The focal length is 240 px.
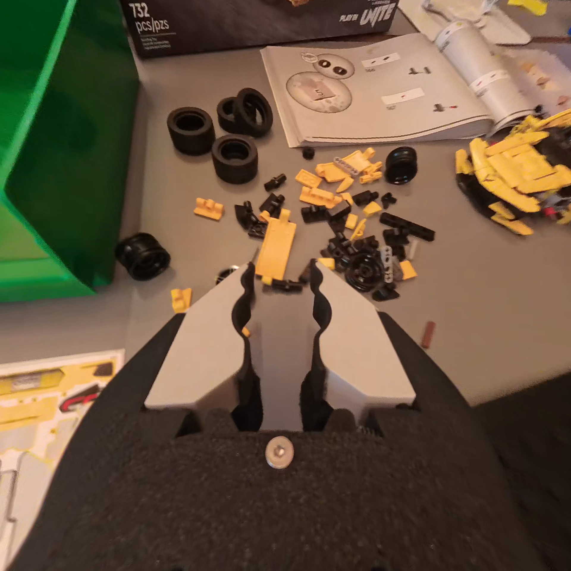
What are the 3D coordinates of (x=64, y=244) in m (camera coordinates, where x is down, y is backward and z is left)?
(-0.021, -0.125, 0.116)

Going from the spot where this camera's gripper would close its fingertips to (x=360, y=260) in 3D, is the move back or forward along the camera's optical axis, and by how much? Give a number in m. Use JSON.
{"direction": "forward", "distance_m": 0.052}

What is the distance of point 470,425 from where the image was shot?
0.058 m

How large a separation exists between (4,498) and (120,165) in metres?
0.237

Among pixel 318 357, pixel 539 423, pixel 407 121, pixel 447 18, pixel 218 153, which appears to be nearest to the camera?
pixel 318 357

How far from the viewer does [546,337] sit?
20.9 cm

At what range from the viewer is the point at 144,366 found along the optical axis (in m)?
0.072

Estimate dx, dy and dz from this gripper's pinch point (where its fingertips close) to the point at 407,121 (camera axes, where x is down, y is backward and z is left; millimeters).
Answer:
(-188, -142, -150)

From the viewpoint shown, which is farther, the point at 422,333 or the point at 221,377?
the point at 422,333

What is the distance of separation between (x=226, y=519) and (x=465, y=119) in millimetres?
408

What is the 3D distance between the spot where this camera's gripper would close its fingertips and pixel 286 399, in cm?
9.6

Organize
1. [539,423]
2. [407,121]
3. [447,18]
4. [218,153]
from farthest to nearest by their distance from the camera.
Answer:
[447,18] > [407,121] > [218,153] > [539,423]

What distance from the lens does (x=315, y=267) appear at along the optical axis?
126 millimetres

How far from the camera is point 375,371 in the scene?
0.071 meters

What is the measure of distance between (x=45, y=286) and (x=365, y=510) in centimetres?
18.4

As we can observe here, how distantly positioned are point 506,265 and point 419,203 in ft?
0.336

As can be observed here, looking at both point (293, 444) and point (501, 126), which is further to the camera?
point (501, 126)

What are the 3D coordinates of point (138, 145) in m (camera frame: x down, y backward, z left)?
(-0.140, -0.240, 0.147)

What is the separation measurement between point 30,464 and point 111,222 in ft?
0.524

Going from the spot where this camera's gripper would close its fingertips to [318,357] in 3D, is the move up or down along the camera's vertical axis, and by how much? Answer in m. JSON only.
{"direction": "down", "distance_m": 0.037}

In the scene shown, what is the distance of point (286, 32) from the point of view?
0.330 metres

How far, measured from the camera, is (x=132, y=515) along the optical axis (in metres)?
0.041

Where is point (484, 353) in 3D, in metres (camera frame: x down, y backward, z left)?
(0.056, -0.197, -0.164)

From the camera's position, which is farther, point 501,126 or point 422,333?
point 501,126

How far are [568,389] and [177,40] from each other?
1.702 ft

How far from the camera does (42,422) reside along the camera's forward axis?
0.148 metres

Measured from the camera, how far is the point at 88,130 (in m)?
0.154
